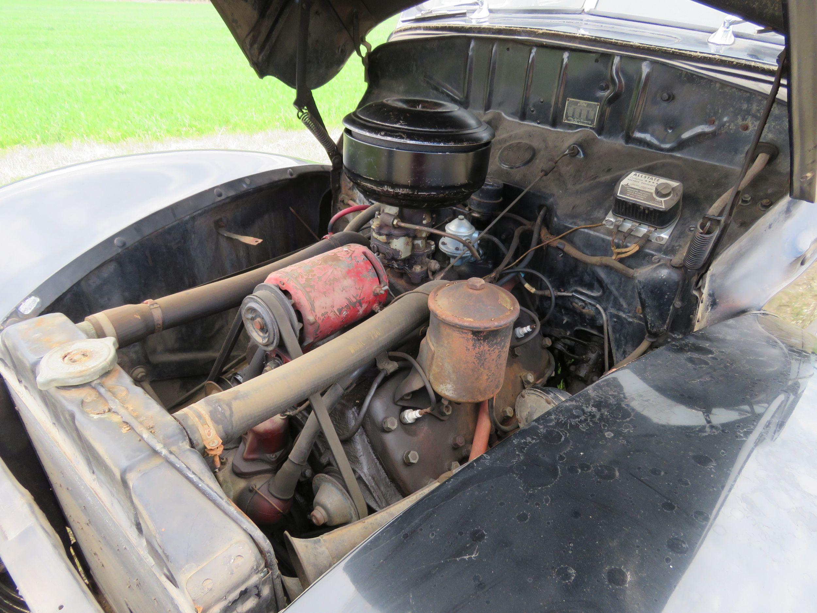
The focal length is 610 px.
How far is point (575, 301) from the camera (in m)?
0.940
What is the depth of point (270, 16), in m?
1.004
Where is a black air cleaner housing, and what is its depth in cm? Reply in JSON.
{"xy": [415, 152], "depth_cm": 78.8}
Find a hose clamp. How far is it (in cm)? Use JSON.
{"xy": [208, 435], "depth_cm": 59.8}
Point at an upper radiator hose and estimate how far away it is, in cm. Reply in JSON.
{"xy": [200, 298], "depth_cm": 86.7}
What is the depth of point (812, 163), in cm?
62.8
